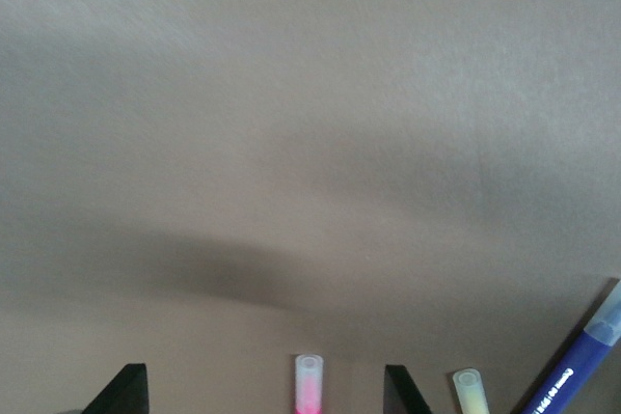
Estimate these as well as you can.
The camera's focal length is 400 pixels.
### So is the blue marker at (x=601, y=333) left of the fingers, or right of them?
right

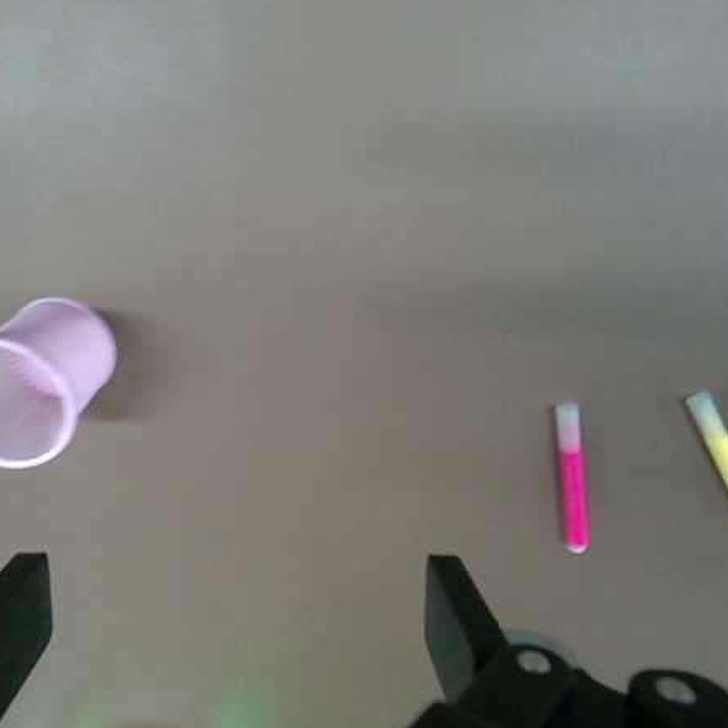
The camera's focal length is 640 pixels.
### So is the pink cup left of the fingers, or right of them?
left

